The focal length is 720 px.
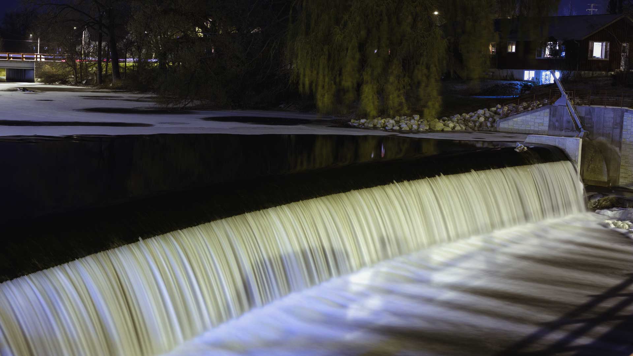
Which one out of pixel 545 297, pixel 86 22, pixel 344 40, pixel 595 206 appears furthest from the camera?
pixel 86 22

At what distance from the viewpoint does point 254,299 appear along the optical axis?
9094 mm

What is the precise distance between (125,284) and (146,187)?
3.93 meters

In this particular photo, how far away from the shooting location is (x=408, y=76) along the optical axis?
25.3 m

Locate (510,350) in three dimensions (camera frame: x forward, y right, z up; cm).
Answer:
(830, 223, -199)

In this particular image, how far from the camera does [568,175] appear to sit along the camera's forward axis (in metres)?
16.8

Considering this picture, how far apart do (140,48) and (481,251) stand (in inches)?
1053

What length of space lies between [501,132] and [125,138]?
41.9 ft

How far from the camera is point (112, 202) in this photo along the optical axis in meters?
9.64

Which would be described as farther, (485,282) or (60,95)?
(60,95)

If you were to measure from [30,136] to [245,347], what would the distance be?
42.3 feet

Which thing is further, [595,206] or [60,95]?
[60,95]

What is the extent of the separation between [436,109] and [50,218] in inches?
755

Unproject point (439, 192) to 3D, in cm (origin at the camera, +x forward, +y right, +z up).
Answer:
(1307, 223, -27)

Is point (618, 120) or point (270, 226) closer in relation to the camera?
point (270, 226)

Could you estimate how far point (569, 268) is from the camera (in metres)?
11.8

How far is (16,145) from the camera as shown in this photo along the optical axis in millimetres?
16719

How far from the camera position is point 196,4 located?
3300cm

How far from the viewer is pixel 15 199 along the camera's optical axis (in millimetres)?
10281

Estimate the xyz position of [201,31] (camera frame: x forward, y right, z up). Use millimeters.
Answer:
(34000, -5420, 6929)

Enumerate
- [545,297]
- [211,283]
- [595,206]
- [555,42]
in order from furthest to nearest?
[555,42]
[595,206]
[545,297]
[211,283]

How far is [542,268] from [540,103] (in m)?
14.3

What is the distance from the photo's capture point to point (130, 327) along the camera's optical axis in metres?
7.48
